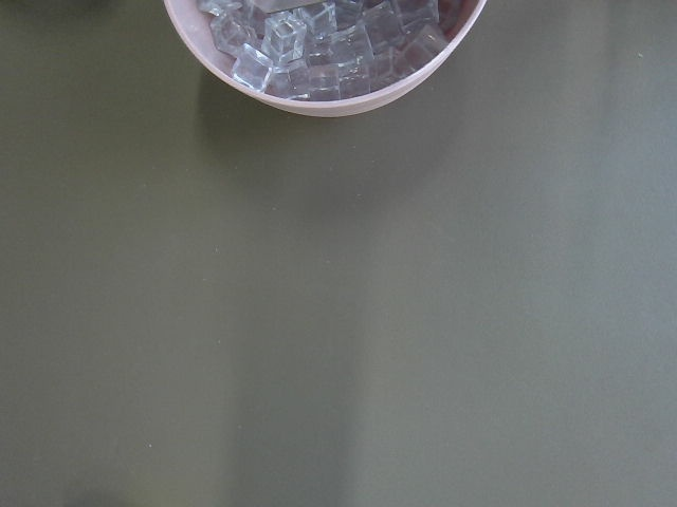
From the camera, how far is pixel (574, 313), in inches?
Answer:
about 13.5 in
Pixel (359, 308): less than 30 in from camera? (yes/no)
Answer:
yes
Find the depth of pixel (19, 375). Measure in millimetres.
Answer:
about 384 mm
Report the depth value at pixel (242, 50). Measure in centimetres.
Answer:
about 31.7 cm
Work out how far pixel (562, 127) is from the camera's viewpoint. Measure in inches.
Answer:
about 13.8 in
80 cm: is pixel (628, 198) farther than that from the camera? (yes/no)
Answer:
no
